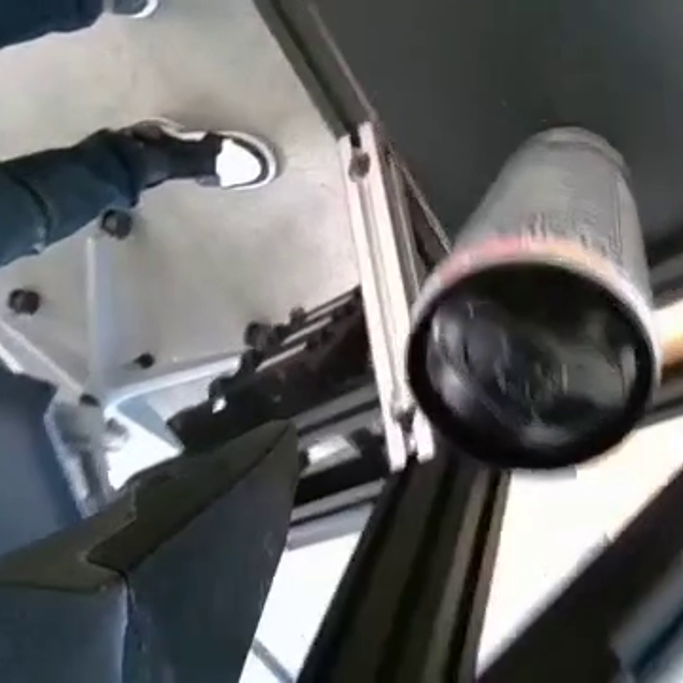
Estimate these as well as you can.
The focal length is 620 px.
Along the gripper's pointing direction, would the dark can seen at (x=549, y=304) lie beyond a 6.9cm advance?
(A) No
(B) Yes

(A)

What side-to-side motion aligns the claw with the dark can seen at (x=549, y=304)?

Right: 1.4cm.

